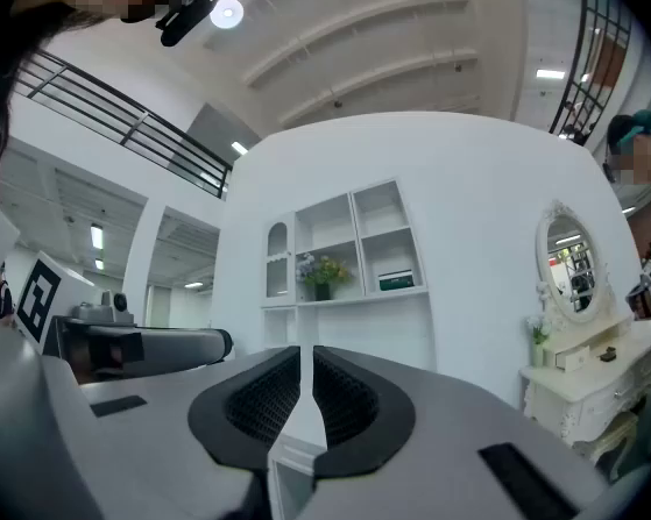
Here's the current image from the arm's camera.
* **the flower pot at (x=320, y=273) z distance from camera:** 1.043 m
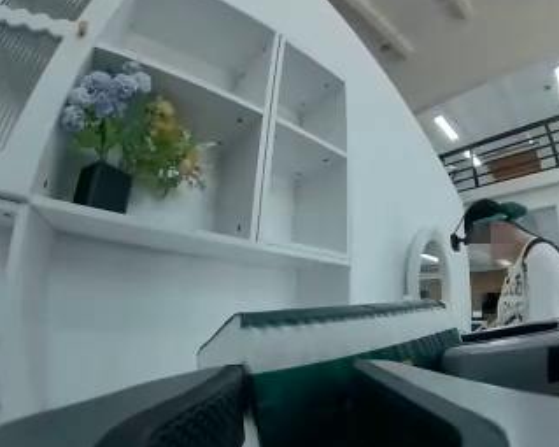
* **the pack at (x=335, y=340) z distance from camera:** 0.100 m
